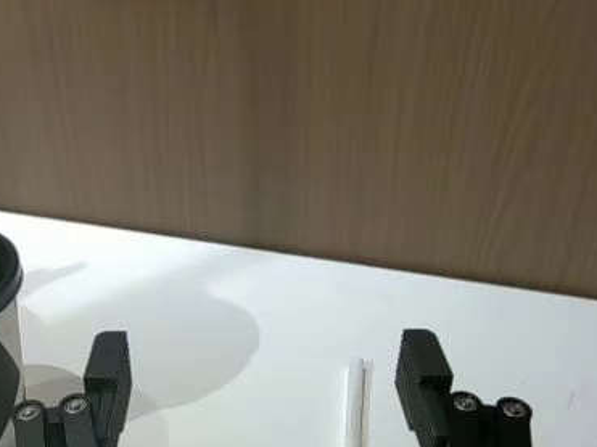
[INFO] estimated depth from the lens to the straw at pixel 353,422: 32 cm.
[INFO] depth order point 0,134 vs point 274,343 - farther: Point 0,134.
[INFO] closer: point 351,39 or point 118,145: Point 351,39.
